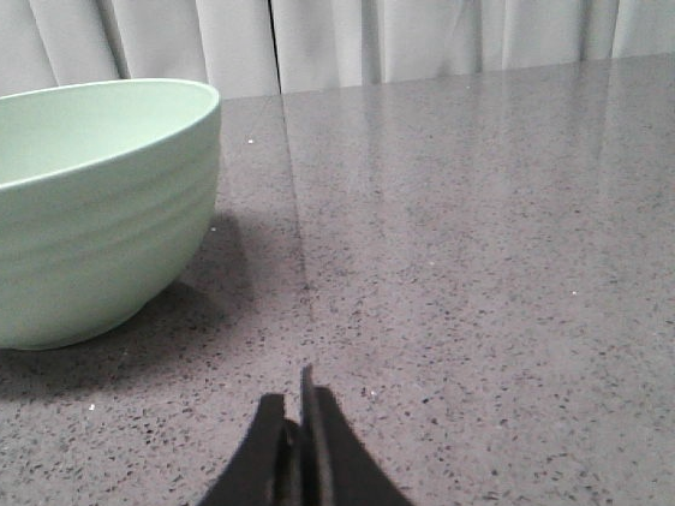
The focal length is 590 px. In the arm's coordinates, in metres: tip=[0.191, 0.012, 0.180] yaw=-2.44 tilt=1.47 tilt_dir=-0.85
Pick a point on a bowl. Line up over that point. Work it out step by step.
Bowl: pixel (59, 203)
Going straight down, the gripper lands: below the image
Error right in the image ≈ -0.081 m
Error up in the image ≈ 0.106 m
Image right, in the arm's axes = (cos(yaw), sin(yaw)) = (cos(-2.44), sin(-2.44)) = (-0.764, -0.645)
Image up, in the arm's axes = (-sin(yaw), cos(yaw)) = (0.645, -0.764)
Move = error right × image right + error up × image up = -0.081 × (-0.764, -0.645) + 0.106 × (0.645, -0.764) = (0.130, -0.029) m
Target = tip + move = (0.191, 0.012) + (0.130, -0.029) = (0.321, -0.017) m
Distance to move = √(0.130² + (-0.029)²) = 0.133 m
Already lined up (within 0.02 m)? 0.133 ≥ 0.02, so no
